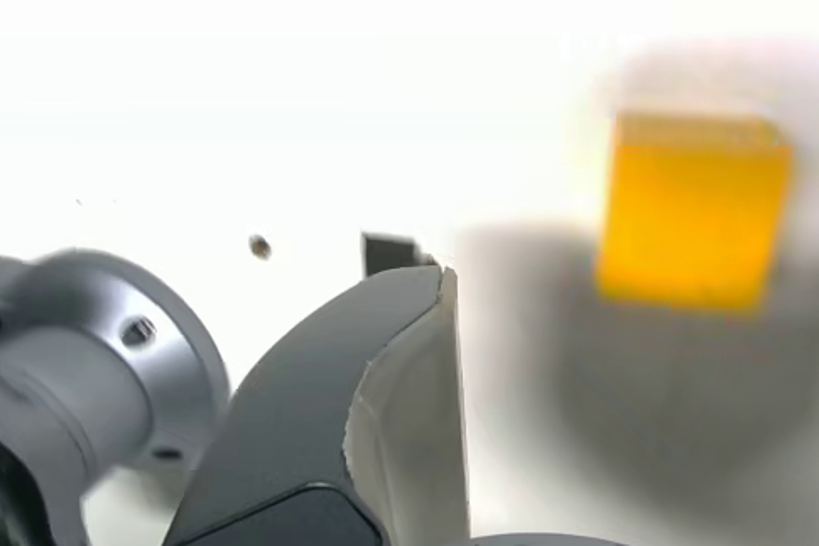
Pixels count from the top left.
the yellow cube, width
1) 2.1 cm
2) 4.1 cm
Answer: 2
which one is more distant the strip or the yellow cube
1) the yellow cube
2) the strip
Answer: 2
